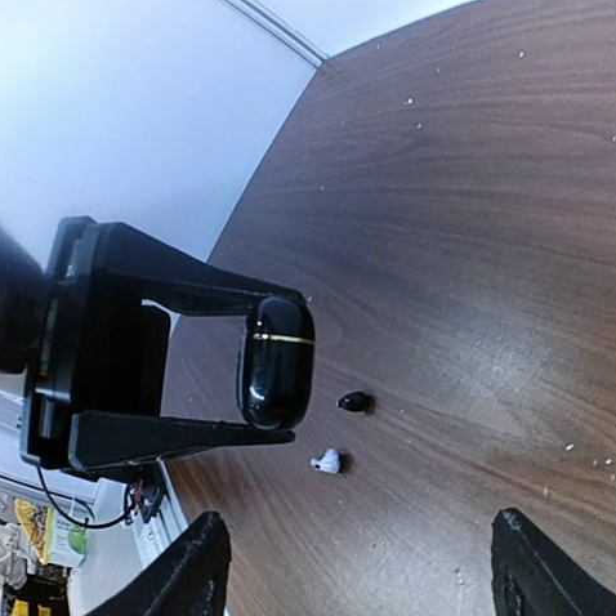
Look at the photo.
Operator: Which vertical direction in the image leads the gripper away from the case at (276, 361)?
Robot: Down
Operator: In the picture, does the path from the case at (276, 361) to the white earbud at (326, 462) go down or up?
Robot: Down
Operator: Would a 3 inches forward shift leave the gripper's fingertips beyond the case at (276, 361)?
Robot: Yes
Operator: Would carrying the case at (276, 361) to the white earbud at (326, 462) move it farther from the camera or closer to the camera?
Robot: Farther
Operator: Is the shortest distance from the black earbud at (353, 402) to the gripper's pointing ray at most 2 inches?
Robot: No
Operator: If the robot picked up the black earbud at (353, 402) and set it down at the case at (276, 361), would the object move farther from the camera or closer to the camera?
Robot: Closer
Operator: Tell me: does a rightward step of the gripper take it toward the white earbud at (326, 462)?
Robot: No
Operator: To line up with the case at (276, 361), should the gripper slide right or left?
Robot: Left
